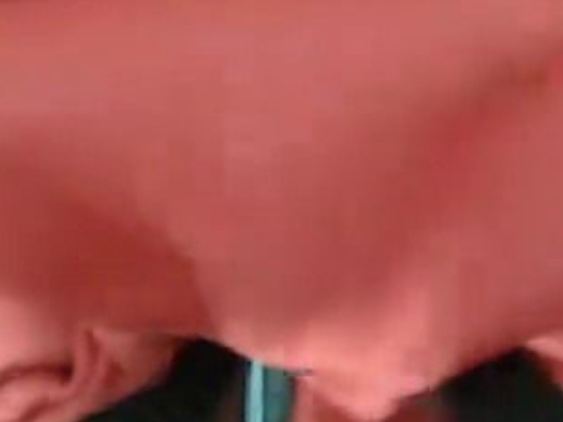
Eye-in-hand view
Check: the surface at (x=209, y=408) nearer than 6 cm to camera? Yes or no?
no
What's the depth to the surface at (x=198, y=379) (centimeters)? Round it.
11 cm
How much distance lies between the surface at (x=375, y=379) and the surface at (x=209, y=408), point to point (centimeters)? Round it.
2 cm
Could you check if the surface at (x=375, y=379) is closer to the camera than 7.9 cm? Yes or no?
no
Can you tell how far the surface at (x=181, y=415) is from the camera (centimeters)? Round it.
11 cm
